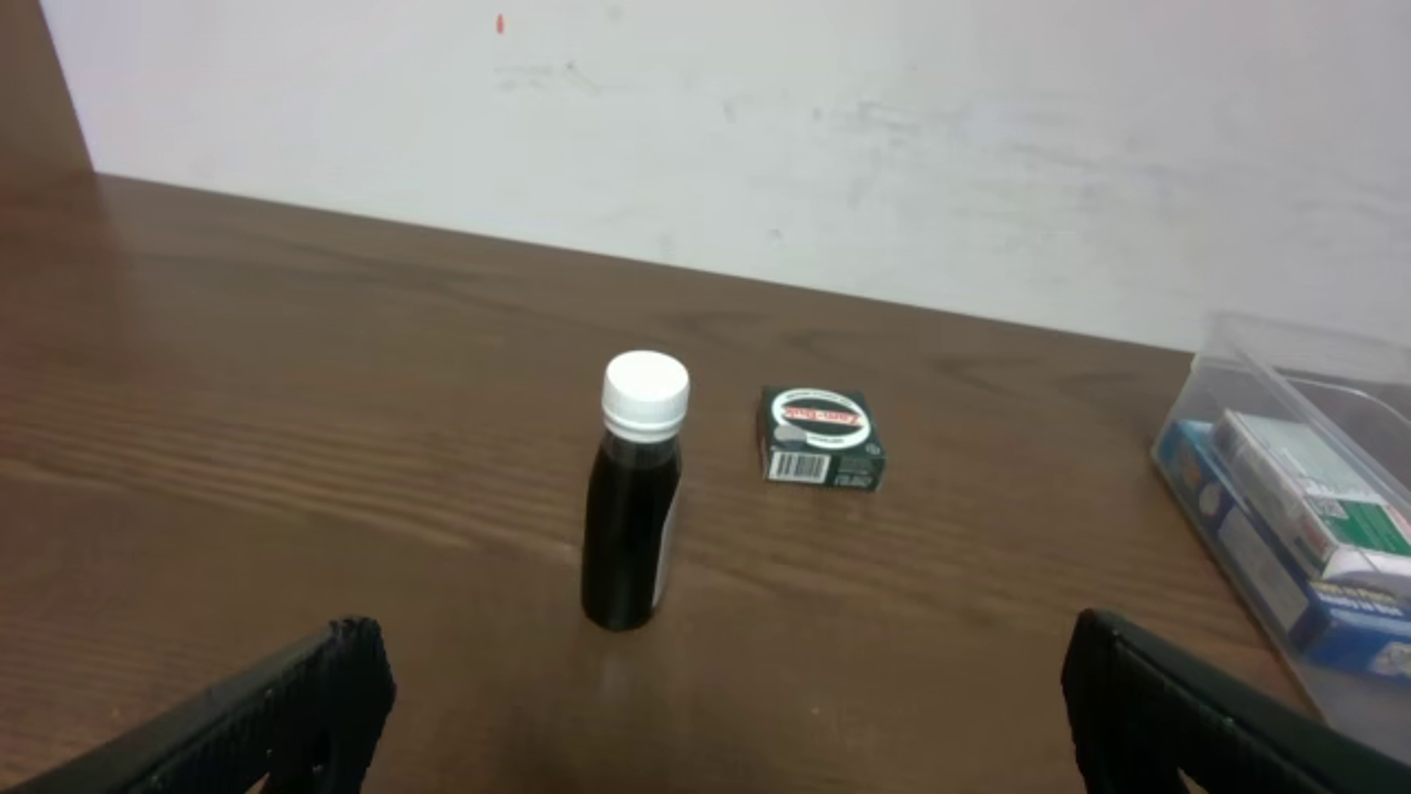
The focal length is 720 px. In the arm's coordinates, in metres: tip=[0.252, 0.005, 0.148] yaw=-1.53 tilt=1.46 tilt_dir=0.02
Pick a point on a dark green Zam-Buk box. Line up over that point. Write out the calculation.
Dark green Zam-Buk box: at (821, 444)
Where the gripper would land: below the picture
Offset right in the picture ≈ 0.081 m
Offset up in the picture ≈ 0.247 m
Picture right, in the arm's axes = (cos(yaw), sin(yaw)) = (cos(-1.53), sin(-1.53)) = (0.041, -0.999)
Picture up, in the arm's axes = (-sin(yaw), cos(yaw)) = (0.999, 0.041)
Move = offset right × picture right + offset up × picture up = 0.081 × (0.041, -0.999) + 0.247 × (0.999, 0.041) = (0.250, -0.071) m
New position = tip + move = (0.252, 0.005) + (0.250, -0.071) = (0.502, -0.066) m
Length of the move = √(0.250² + (-0.071)²) = 0.260 m
Lined up already (within 0.02 m)? 0.260 ≥ 0.02, so no
